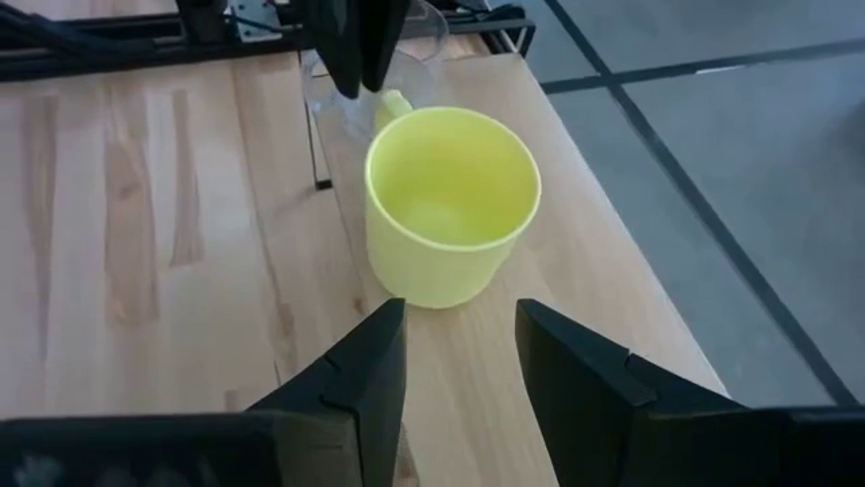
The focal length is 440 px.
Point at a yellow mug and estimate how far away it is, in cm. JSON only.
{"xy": [452, 176], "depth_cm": 25.8}
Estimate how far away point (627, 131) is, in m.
1.86
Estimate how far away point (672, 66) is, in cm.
212.7
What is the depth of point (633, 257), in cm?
31.2
